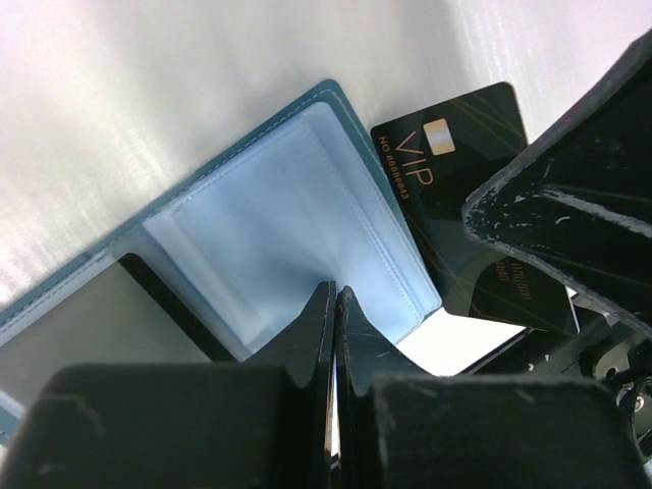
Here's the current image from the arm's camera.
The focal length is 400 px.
Looking at this photo, what's the depth of pixel (276,172) in m? roughly 0.136 metres
What is the distance between the camera and pixel (46,363) in m? roughly 0.120 metres
Give me the depth of pixel (282,125). Measure in m. roughly 0.133 metres
I'd like the distance from the camera to pixel (122,171). Measure in m. roughly 0.125 metres
Taking depth into account, what's the distance between pixel (122,171) and pixel (67,327) in m? roughly 0.051 metres
need distance pixel (282,125) to pixel (206,197)
Measure in m. roughly 0.035 metres
Judging from the image, how far is pixel (276,172) from pixel (46,363) in m? roughly 0.093 metres
Estimate depth: pixel (95,343). Measure in m. roughly 0.123 metres
